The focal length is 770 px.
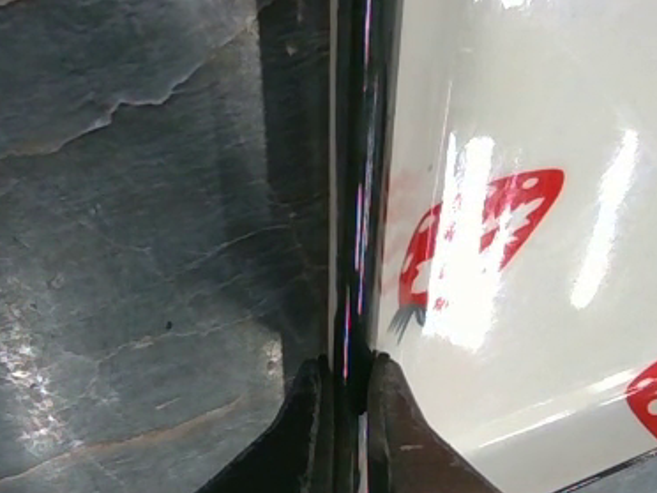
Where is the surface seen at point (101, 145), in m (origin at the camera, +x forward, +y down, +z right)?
(0.107, -0.014, -0.031)

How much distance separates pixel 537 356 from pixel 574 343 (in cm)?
1.1

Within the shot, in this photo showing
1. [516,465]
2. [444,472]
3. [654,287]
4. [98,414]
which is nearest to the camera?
[444,472]

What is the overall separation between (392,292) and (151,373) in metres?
0.048

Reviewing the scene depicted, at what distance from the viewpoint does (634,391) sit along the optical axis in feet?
0.726

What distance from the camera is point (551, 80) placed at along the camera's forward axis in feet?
0.417

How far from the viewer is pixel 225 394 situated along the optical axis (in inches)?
6.17

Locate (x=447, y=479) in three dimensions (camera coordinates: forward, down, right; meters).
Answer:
(0.086, 0.027, 0.014)

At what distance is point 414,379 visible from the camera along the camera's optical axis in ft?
0.567

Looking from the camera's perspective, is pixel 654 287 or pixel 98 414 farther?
pixel 654 287

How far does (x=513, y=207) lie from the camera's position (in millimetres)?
145

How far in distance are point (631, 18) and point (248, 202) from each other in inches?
2.72

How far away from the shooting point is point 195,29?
0.330 ft

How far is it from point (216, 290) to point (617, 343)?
0.118 m

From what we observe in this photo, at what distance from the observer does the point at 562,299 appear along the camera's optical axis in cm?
17.5

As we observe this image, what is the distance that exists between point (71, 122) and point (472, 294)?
0.293 ft

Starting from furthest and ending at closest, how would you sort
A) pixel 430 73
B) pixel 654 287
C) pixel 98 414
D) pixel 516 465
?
pixel 516 465
pixel 654 287
pixel 98 414
pixel 430 73

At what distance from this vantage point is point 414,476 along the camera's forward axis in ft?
0.287

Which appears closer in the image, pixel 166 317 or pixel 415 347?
pixel 166 317

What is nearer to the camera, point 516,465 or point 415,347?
point 415,347

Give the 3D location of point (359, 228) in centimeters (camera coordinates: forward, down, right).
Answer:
(12.7, -0.3, 0.5)

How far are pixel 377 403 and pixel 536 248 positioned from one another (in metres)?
0.059

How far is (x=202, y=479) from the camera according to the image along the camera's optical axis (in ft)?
0.576
